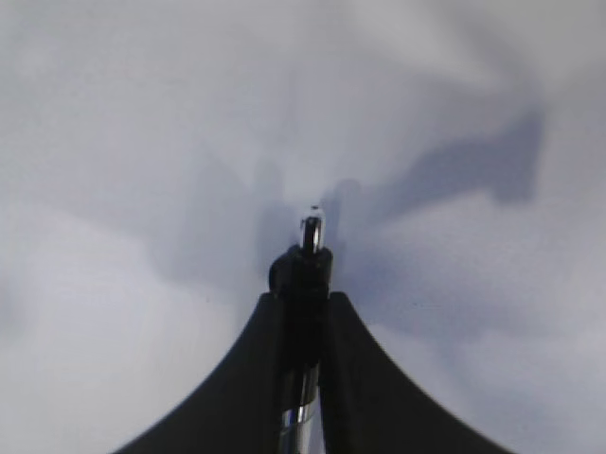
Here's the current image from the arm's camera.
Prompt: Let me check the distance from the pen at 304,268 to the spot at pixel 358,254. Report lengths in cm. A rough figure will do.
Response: about 2 cm

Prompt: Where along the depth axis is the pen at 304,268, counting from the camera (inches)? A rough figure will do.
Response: about 5 in

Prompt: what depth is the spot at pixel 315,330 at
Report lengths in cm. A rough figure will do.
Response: about 12 cm

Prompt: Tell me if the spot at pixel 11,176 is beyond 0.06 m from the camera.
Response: yes

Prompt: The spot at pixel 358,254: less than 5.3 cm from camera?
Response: no

